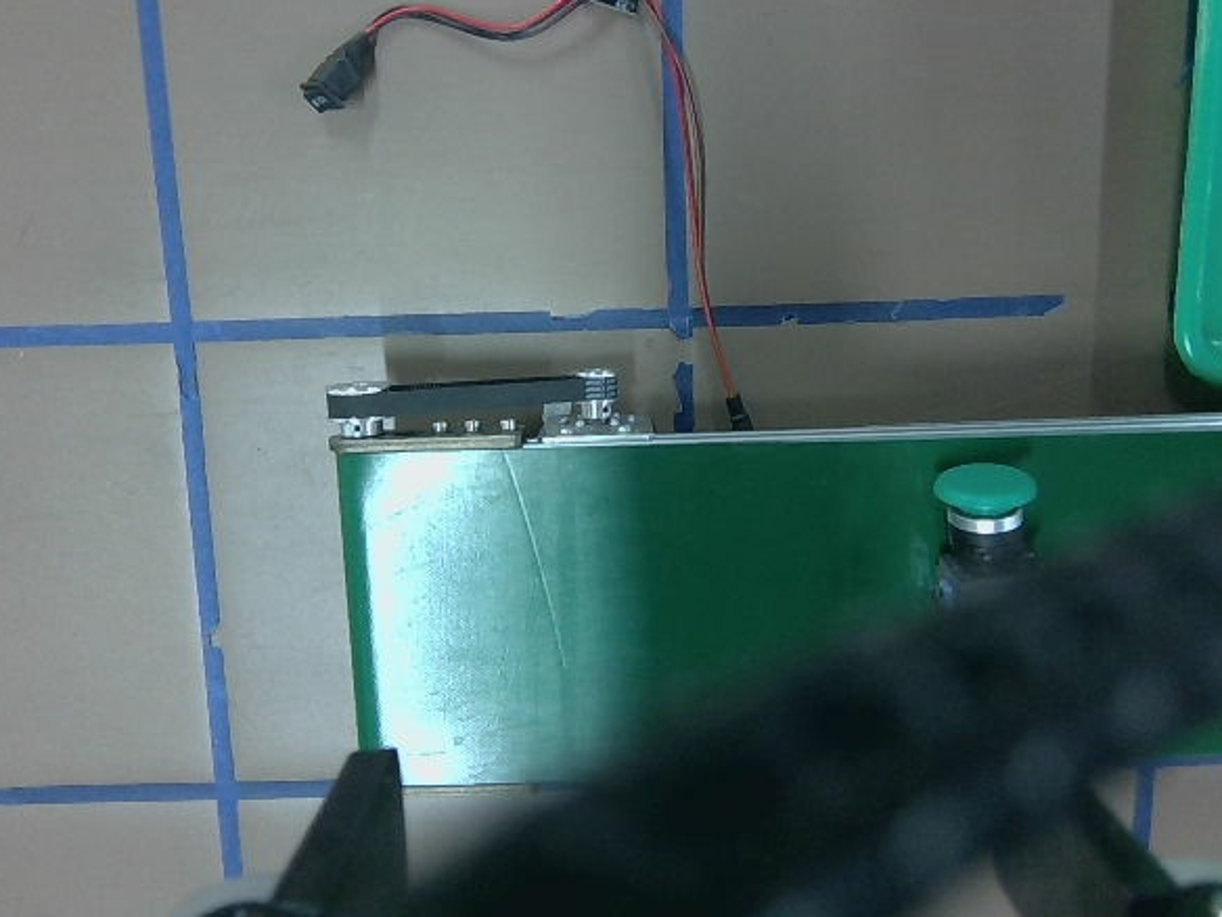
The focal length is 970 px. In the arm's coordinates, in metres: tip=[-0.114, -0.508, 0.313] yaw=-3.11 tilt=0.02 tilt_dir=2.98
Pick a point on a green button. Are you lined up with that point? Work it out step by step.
Green button: at (978, 488)
Where the gripper would land: (637, 485)
Offset right in the picture: about 0.137 m
Offset up in the picture: about 0.000 m
Picture right, in the arm's axes = (cos(yaw), sin(yaw)) = (cos(-3.11), sin(-3.11)) = (-1.000, -0.032)
Picture up, in the arm's axes = (-sin(yaw), cos(yaw)) = (0.032, -1.000)
Move = offset right * picture right + offset up * picture up = 0.137 * (-1.000, -0.032) + 0.000 * (0.032, -1.000) = (-0.137, -0.004) m
Target = tip + move = (-0.114, -0.508) + (-0.137, -0.004) = (-0.251, -0.512) m
Length of the move = sqrt((-0.137)^2 + (-0.004)^2) = 0.137 m
Lined up (within 0.02 m)? 0.137 >= 0.02, so no
